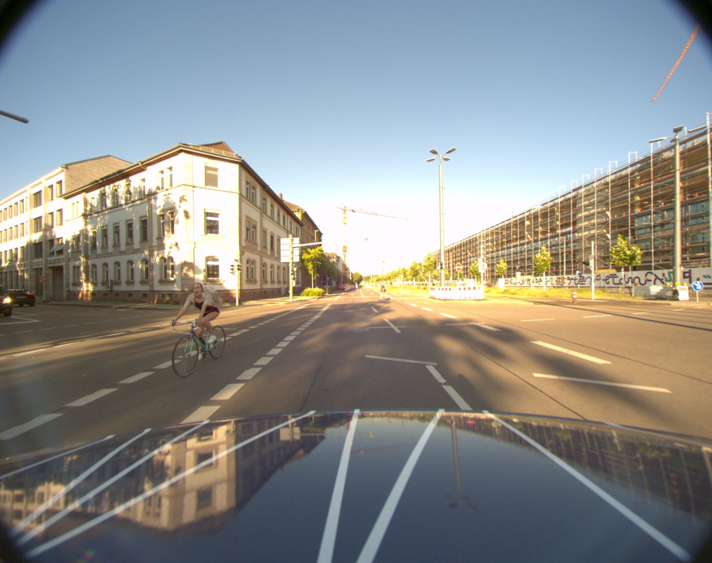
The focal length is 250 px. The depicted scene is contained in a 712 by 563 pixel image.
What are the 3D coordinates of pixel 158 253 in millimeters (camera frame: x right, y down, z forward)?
(-16765, -2553, 21034)

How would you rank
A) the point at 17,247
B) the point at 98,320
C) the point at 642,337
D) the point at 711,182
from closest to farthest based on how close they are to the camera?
the point at 642,337 → the point at 98,320 → the point at 711,182 → the point at 17,247

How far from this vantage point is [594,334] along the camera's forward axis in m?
7.33

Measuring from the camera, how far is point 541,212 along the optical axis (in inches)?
2355

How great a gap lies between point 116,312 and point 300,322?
14824 millimetres

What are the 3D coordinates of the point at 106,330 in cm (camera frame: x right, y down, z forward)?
(-926, 172, 922)

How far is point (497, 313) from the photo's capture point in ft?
39.8

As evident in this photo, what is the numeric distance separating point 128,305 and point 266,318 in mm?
17332

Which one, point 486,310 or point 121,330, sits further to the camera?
point 486,310

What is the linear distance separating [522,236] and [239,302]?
86.6 metres

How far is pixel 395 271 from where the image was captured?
63.5 meters

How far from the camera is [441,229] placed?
21.0 m

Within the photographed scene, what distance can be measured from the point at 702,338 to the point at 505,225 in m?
79.5

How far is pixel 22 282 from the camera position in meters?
37.6

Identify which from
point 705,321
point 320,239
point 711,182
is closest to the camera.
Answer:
point 705,321

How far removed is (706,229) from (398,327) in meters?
50.0

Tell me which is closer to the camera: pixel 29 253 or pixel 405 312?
pixel 405 312

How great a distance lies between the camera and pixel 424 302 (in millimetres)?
19690

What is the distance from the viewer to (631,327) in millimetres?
8136

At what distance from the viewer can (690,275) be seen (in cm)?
2639

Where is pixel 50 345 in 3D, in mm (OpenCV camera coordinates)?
(-8549, 1708, 6973)

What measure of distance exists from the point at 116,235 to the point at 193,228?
12539 millimetres

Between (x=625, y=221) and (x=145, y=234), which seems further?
(x=625, y=221)
